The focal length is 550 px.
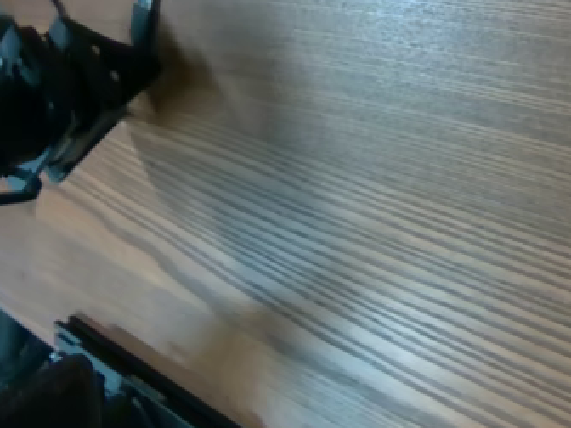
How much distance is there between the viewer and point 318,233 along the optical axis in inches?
13.98

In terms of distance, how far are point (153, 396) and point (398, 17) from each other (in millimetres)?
354

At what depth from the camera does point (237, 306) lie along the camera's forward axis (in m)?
0.42

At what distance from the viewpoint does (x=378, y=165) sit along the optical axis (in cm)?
31.4

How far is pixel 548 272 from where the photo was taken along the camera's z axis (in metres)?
0.26

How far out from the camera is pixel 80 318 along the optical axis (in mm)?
580

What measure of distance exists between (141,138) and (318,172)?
0.18 metres

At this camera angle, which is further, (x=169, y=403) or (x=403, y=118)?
(x=169, y=403)

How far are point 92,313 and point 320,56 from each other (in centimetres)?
36.4

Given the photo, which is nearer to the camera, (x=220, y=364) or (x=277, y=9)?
(x=277, y=9)

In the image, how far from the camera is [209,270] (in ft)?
1.43

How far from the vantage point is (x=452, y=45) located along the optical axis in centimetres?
26.8

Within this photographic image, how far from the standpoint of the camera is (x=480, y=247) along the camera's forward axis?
282 millimetres

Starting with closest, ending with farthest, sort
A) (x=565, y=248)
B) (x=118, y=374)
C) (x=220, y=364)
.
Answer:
(x=565, y=248) < (x=220, y=364) < (x=118, y=374)

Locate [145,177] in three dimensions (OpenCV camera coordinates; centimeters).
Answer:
(-11.0, -3.0, 46.3)

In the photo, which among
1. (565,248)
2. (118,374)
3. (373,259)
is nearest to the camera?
(565,248)

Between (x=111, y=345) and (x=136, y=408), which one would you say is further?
(x=111, y=345)

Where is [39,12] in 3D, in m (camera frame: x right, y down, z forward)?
(-0.215, -0.180, 0.516)

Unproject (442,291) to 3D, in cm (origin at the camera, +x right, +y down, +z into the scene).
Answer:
(8.9, 4.4, 30.3)

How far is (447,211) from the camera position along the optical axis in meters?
0.29

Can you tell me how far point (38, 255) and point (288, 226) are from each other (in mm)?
350

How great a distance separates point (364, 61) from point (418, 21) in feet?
0.13
